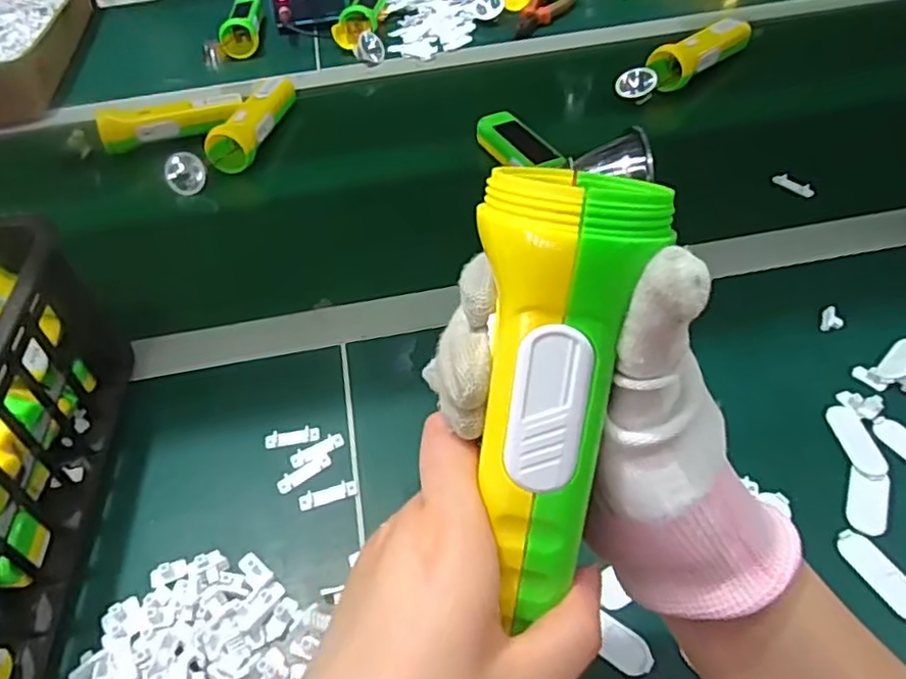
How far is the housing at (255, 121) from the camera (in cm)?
74.3
